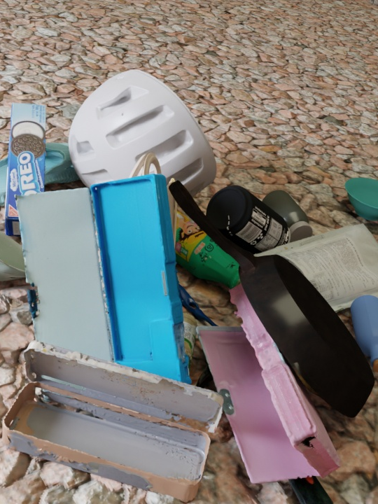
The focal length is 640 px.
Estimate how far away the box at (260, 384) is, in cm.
73.4
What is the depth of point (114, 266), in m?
0.710
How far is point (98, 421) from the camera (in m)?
0.625
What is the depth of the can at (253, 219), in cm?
99.0
